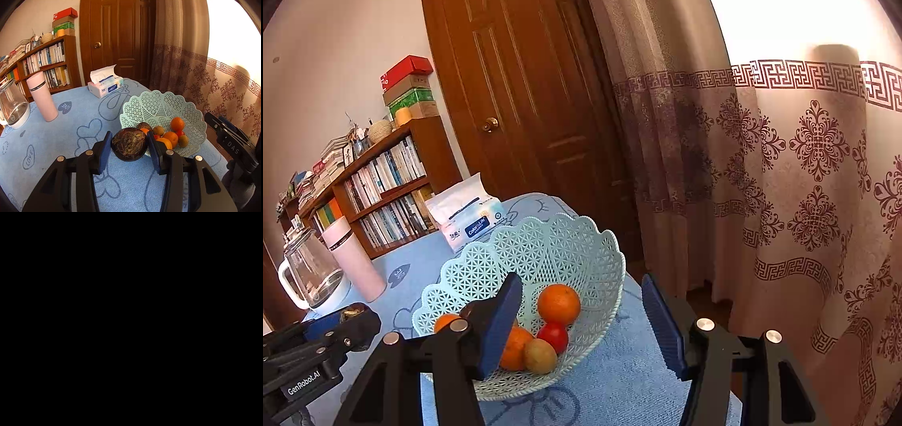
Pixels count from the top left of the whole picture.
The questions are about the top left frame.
1. Say the depth of the wooden bookshelf at column 49, row 65. (Unit: m)
0.739 metres.
2. Tell me which of the round table at column 65, row 134 and the brown panelled door at column 121, row 41 is more distant from the lens.
The brown panelled door.
3. distance camera the pink flask at column 43, row 97
(Unit: m)
0.221 metres.
4. Please tell me whether the dark brown round fruit at column 129, row 146 or the tissue pack at column 106, row 86 is farther from the camera.
The tissue pack.
